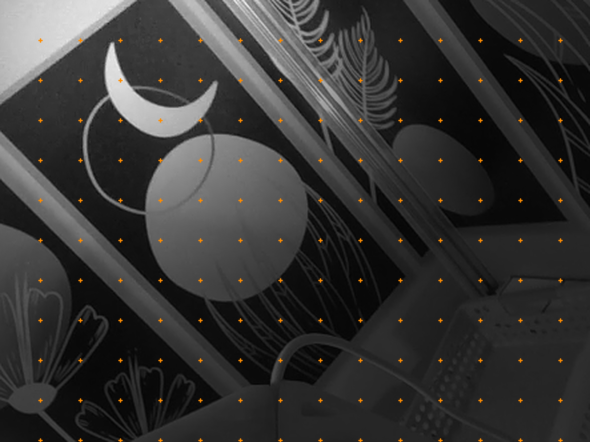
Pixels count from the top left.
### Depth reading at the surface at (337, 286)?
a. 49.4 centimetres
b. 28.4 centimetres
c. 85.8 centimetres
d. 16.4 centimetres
c. 85.8 centimetres

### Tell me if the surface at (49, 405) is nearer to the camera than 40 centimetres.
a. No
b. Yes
a. No

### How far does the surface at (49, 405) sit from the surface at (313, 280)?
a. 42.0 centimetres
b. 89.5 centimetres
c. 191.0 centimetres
a. 42.0 centimetres

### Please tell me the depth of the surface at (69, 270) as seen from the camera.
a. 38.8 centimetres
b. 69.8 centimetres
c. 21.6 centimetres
b. 69.8 centimetres

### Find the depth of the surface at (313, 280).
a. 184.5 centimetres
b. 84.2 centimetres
b. 84.2 centimetres

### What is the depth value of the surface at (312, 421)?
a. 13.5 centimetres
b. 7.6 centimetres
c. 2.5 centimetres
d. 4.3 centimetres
b. 7.6 centimetres

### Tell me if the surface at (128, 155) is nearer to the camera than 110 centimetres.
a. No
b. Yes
b. Yes

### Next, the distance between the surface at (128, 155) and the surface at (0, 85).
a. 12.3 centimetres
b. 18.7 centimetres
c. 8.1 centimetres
b. 18.7 centimetres

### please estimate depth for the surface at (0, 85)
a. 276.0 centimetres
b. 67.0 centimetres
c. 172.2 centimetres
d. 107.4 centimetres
b. 67.0 centimetres

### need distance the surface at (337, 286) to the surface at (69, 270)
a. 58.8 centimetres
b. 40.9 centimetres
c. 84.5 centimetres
b. 40.9 centimetres

